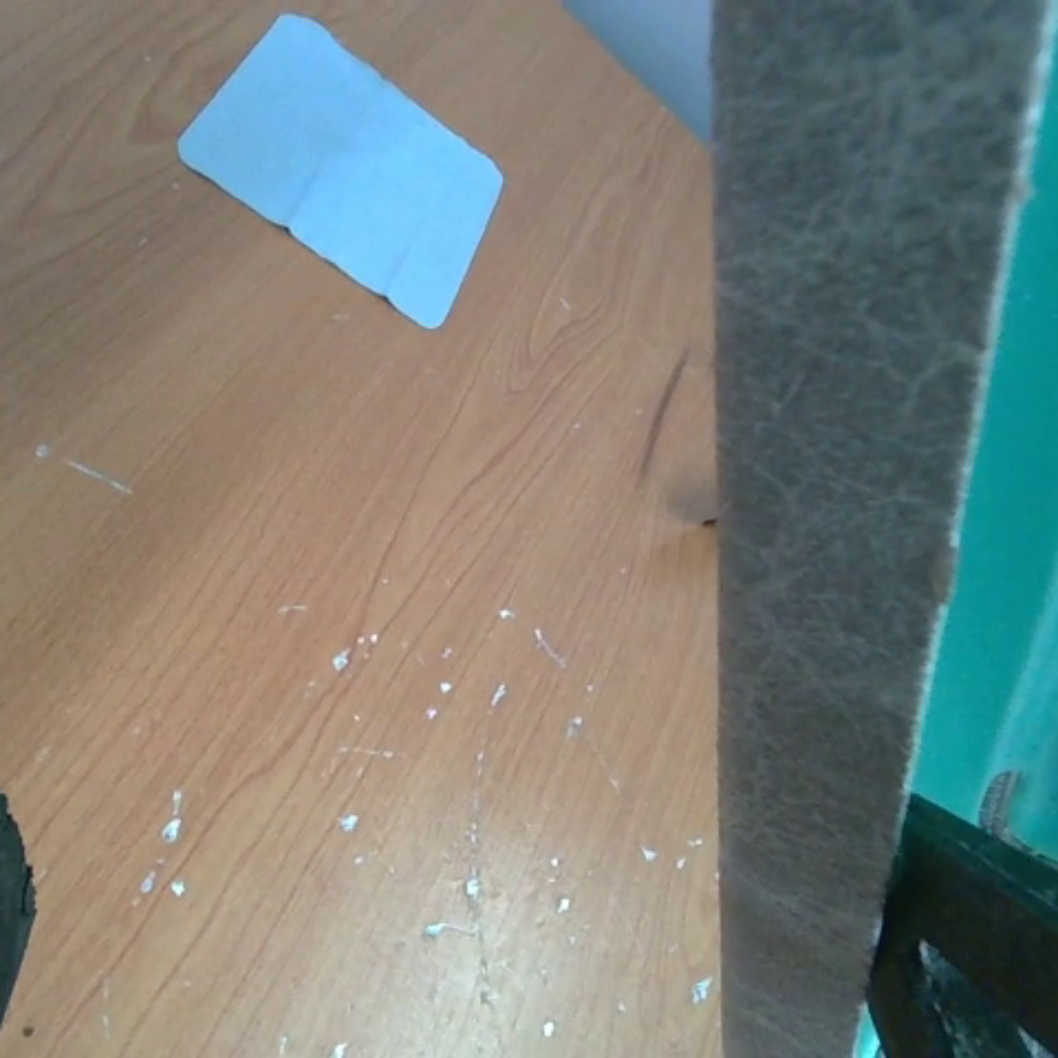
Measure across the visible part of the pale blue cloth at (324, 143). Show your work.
Real span ≈ 13.8 cm
Opposite edges: (229, 78), (474, 246)
Span in pixels = √((474 - 229)² + (246 - 78)²) = 297 px
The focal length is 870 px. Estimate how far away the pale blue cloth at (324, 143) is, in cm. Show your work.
Distance = focal length × real span / span in pixels = 870 × 13.8 / 297 = 40.4 cm
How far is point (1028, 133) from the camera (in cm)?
4.6
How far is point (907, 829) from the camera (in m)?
0.081
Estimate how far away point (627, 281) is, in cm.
48.9
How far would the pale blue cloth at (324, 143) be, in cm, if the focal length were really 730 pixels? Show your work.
Distance = focal length × real span / span in pixels = 730 × 13.8 / 297 = 33.9 cm
